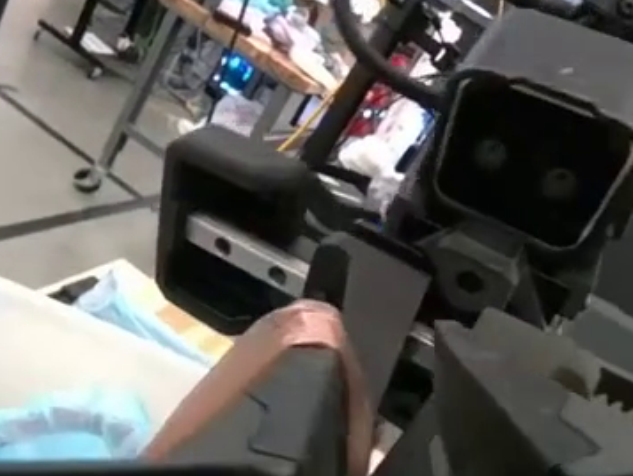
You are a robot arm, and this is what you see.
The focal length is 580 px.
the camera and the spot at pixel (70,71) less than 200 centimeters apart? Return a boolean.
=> False
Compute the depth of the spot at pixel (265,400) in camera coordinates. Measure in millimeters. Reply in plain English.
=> The z-distance from the camera to the spot at pixel (265,400) is 72 millimeters.
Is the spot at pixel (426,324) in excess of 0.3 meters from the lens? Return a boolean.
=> False
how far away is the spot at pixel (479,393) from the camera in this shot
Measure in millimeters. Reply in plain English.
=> Seen from the camera, the spot at pixel (479,393) lies at a depth of 78 millimeters.
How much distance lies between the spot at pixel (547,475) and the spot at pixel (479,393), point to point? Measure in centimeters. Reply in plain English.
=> The 3D distance between the spot at pixel (547,475) and the spot at pixel (479,393) comes to 1.9 centimeters.
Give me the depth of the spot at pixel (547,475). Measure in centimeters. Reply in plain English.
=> From the lens, the spot at pixel (547,475) is about 5.9 centimeters away.
